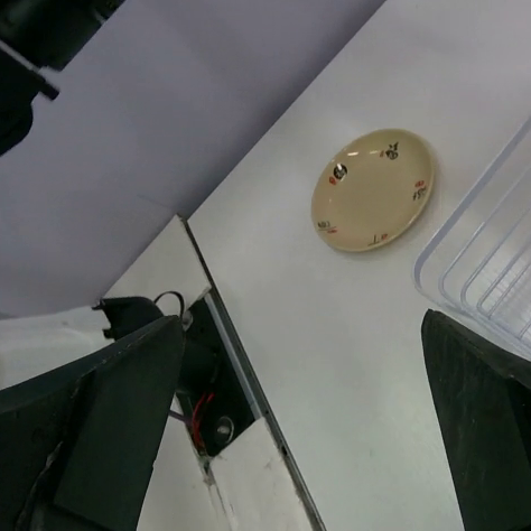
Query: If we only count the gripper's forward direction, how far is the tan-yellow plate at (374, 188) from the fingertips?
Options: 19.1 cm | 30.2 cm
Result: 30.2 cm
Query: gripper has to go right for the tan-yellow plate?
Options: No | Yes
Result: Yes
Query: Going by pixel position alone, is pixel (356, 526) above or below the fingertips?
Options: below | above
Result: below
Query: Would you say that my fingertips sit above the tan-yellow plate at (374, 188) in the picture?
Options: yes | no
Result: no
